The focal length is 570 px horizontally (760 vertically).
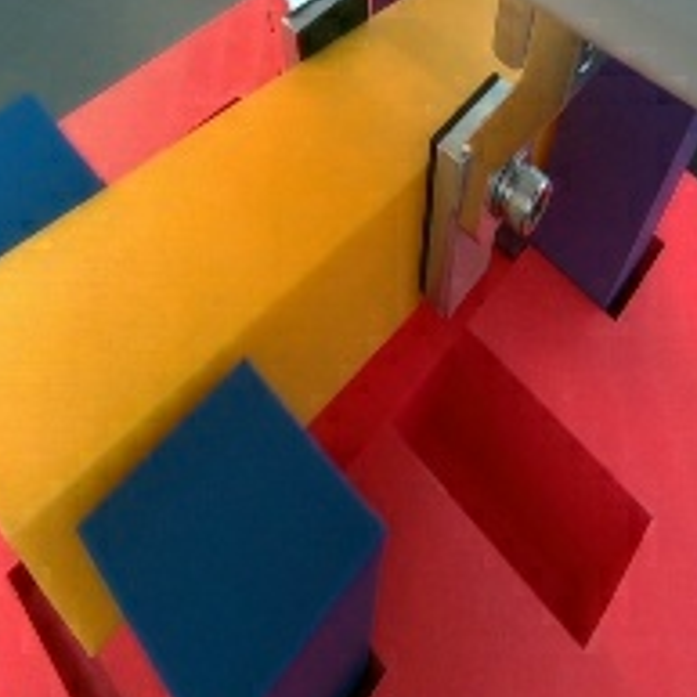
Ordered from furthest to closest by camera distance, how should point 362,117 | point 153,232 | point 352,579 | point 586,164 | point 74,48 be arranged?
point 74,48, point 586,164, point 362,117, point 153,232, point 352,579

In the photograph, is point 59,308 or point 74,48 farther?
point 74,48

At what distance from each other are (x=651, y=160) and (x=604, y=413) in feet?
0.169

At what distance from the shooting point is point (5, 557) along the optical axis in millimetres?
131

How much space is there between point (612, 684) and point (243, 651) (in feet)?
0.313

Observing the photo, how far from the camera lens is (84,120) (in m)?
0.190

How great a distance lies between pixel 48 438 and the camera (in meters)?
0.078

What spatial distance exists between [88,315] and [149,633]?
0.125 feet

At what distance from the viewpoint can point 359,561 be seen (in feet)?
0.246

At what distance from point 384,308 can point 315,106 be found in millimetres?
36

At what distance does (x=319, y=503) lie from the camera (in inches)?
3.08

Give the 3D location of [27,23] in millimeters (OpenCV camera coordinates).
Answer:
(-169, -128, 294)

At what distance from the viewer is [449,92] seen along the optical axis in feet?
0.404

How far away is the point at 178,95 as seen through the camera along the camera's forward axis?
0.198m

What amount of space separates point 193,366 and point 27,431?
0.076ft

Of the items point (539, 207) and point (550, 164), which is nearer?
point (539, 207)

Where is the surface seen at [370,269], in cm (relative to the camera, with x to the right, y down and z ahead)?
(0.4, -1.2, 11.2)

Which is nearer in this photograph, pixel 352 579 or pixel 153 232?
pixel 352 579

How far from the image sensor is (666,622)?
5.17 inches

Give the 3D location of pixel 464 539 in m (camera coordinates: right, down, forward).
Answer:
(0.028, 0.035, 0.137)

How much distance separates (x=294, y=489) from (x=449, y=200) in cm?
5.7

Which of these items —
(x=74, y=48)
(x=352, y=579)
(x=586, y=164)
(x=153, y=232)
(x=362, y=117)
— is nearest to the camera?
(x=352, y=579)

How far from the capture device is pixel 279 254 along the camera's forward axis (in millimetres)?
97
